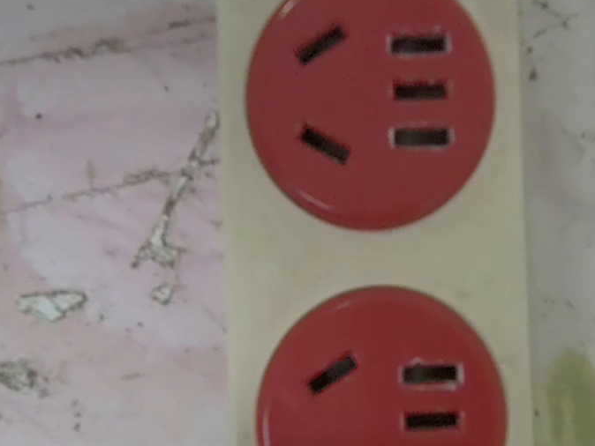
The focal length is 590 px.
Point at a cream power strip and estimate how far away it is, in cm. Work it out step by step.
Location: (376, 258)
Edges: (227, 294), (526, 287)
Apparent size = √((526 - 227)² + (294 - 287)²) = 299 px
Physical size ≈ 4.5 cm
Depth = focal length · physical size / apparent size = 590 · 4.5 / 299 = 8.9 cm
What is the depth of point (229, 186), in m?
0.089
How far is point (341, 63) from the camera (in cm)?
8.7
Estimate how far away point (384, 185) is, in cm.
8.7
